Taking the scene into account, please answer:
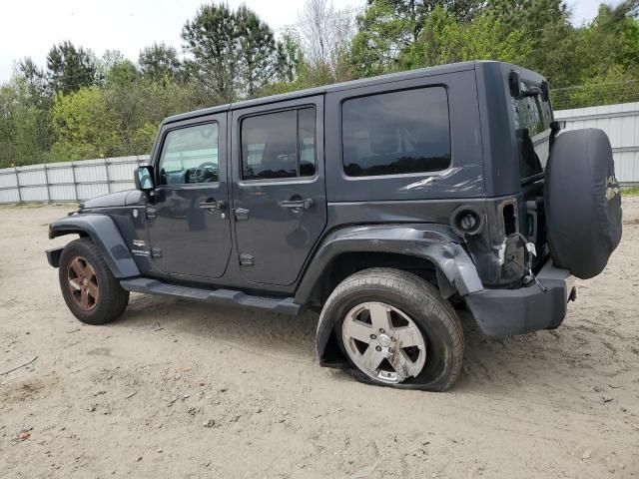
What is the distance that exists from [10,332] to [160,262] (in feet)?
5.89

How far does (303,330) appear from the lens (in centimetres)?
434

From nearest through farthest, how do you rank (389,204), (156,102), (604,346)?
(389,204) < (604,346) < (156,102)

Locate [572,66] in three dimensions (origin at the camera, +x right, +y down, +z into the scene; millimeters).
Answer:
(11867, -8122, 22984)

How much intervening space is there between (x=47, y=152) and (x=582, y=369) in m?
35.9

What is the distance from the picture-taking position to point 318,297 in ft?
11.5

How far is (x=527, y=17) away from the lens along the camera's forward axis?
2406 centimetres

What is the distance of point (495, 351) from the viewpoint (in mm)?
3643

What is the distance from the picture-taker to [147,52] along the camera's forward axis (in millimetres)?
44312

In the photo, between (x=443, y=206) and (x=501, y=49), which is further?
(x=501, y=49)

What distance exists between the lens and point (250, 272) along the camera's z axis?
3.78 meters

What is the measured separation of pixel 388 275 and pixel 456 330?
51 cm

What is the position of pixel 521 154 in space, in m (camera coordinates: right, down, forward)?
(1.20, -0.50, 2.90)

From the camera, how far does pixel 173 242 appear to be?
423 centimetres

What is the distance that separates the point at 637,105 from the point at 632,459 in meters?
13.1

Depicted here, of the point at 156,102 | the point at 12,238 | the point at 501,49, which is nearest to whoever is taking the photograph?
the point at 12,238

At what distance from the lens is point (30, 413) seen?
10.5 ft

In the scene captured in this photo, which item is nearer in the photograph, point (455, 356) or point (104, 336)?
point (455, 356)

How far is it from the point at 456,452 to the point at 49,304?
16.5ft

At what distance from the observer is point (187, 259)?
4.18 metres

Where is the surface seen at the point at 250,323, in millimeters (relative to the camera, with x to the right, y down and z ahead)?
(-650, 791, 4594)

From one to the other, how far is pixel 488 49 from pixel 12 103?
102 feet

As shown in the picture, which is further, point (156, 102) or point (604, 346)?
point (156, 102)
